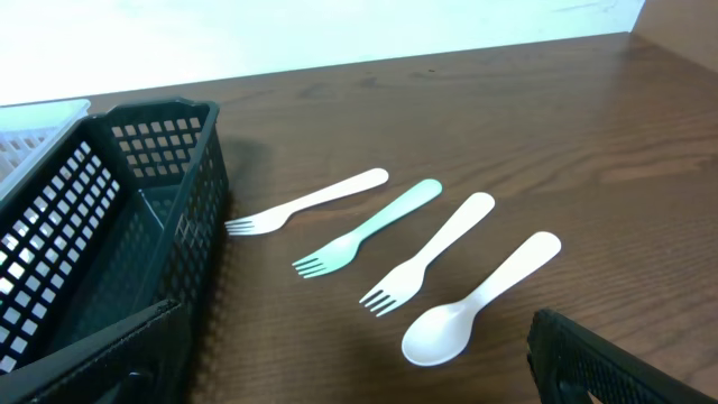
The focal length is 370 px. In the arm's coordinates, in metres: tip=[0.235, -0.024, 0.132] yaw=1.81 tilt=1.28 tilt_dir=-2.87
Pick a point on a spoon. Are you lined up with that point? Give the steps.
Spoon: at (434, 341)
Going straight down, the gripper lands: below the image
Error right in the image ≈ 0.035 m
Error up in the image ≈ 0.070 m
Image right, in the arm's axes = (cos(yaw), sin(yaw)) = (cos(1.81), sin(1.81)) = (-0.237, 0.972)
Image up, in the arm's axes = (-sin(yaw), cos(yaw)) = (-0.972, -0.237)
Move = error right × image right + error up × image up = 0.035 × (-0.237, 0.972) + 0.070 × (-0.972, -0.237) = (-0.076, 0.017) m
New position = tip + move = (0.235, -0.024) + (-0.076, 0.017) = (0.159, -0.007) m
Length of the move = √((-0.076)² + 0.017²) = 0.078 m
Lined up (within 0.02 m)? 0.078 ≥ 0.02, so no
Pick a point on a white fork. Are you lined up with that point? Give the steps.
White fork: at (397, 287)
Going straight down, the gripper lands: below the image
Error right in the image ≈ 0.014 m
Error up in the image ≈ 0.112 m
Image right, in the arm's axes = (cos(yaw), sin(yaw)) = (cos(1.81), sin(1.81)) = (-0.237, 0.972)
Image up, in the arm's axes = (-sin(yaw), cos(yaw)) = (-0.972, -0.237)
Move = error right × image right + error up × image up = 0.014 × (-0.237, 0.972) + 0.112 × (-0.972, -0.237) = (-0.112, -0.013) m
New position = tip + move = (0.235, -0.024) + (-0.112, -0.013) = (0.123, -0.037) m
Length of the move = √((-0.112)² + (-0.013)²) = 0.113 m
Lined up (within 0.02 m)? 0.113 ≥ 0.02, so no
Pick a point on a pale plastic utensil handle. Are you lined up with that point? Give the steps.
Pale plastic utensil handle: at (477, 205)
Going straight down, the gripper lands: below the image
Error right in the image ≈ 0.092 m
Error up in the image ≈ 0.194 m
Image right, in the arm's axes = (cos(yaw), sin(yaw)) = (cos(1.81), sin(1.81)) = (-0.237, 0.972)
Image up, in the arm's axes = (-sin(yaw), cos(yaw)) = (-0.972, -0.237)
Move = error right × image right + error up × image up = 0.092 × (-0.237, 0.972) + 0.194 × (-0.972, -0.237) = (-0.210, 0.043) m
New position = tip + move = (0.235, -0.024) + (-0.210, 0.043) = (0.025, 0.019) m
Length of the move = √((-0.210)² + 0.043²) = 0.214 m
Lined up (within 0.02 m)? 0.214 ≥ 0.02, so no
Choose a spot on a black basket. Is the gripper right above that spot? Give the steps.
Black basket: at (110, 213)
Going straight down, the gripper lands: below the image
Error right in the image ≈ -0.243 m
Error up in the image ≈ 0.195 m
Image right, in the arm's axes = (cos(yaw), sin(yaw)) = (cos(1.81), sin(1.81)) = (-0.237, 0.972)
Image up, in the arm's axes = (-sin(yaw), cos(yaw)) = (-0.972, -0.237)
Move = error right × image right + error up × image up = -0.243 × (-0.237, 0.972) + 0.195 × (-0.972, -0.237) = (-0.132, -0.282) m
New position = tip + move = (0.235, -0.024) + (-0.132, -0.282) = (0.103, -0.306) m
Length of the move = √((-0.132)² + (-0.282)²) = 0.311 m
Lined up (within 0.02 m)? 0.311 ≥ 0.02, so no
